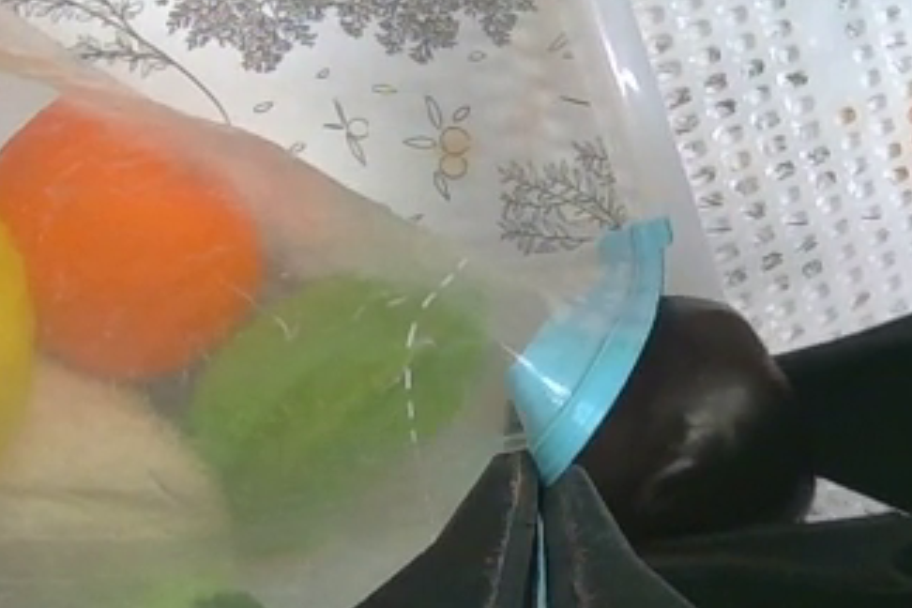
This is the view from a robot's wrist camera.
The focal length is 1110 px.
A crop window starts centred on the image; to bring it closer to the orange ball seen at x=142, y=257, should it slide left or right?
left
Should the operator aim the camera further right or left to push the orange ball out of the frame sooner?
right
